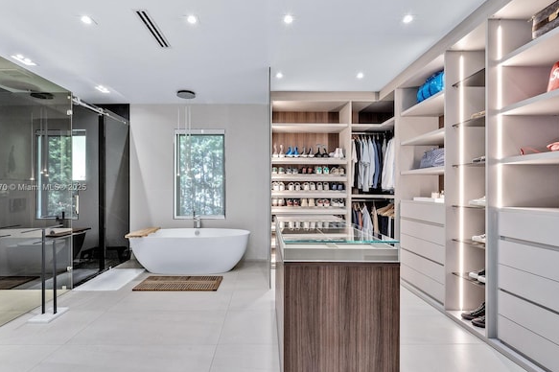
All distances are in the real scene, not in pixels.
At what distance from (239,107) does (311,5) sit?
124 inches

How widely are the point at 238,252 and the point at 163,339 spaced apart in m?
2.19

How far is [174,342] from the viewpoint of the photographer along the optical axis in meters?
2.53

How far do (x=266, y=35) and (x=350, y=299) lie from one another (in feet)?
7.78

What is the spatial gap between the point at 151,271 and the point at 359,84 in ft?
12.2

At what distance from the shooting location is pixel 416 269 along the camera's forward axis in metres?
3.75

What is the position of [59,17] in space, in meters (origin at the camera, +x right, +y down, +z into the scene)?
(-1.73, -1.33, 2.67)

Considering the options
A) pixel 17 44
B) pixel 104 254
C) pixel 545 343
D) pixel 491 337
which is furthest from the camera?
pixel 104 254

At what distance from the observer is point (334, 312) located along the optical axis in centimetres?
171

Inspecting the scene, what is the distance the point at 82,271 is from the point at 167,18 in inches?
132

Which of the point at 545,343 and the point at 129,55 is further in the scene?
the point at 129,55

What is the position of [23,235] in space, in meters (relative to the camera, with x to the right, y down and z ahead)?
(-2.30, 0.44, 3.02)

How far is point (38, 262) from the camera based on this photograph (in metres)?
3.24

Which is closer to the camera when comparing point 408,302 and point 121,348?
point 121,348

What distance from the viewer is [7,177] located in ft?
9.18

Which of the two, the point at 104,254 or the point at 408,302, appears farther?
the point at 104,254

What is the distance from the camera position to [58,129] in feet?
11.3

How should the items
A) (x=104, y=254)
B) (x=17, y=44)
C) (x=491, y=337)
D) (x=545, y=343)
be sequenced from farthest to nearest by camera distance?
(x=104, y=254)
(x=17, y=44)
(x=491, y=337)
(x=545, y=343)

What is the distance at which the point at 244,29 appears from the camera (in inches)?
115

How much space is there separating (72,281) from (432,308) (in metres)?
3.98

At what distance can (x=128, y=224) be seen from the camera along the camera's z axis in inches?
213

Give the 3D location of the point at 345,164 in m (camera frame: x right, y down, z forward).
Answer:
(0.97, -0.32, 5.06)

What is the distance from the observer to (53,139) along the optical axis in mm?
3363
